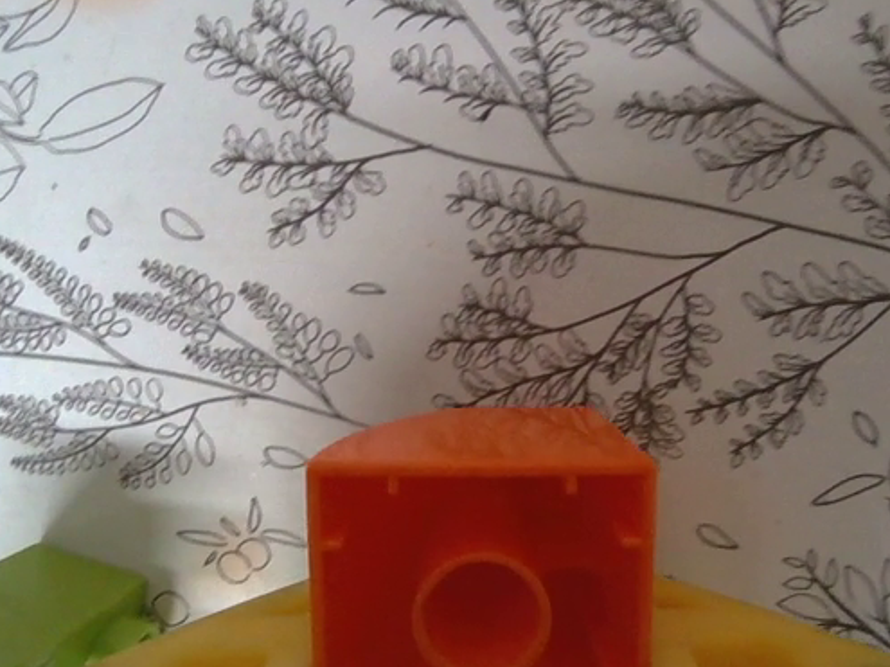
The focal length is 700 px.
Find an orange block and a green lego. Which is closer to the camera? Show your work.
Orange block: pixel (484, 534), depth ≈ 6.7 cm
Green lego: pixel (44, 613), depth ≈ 9.2 cm
Compare the depths: 6.7 < 9.2
Answer: orange block
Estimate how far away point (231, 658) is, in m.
0.07
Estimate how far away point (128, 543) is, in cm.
10.6
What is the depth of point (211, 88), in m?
0.10
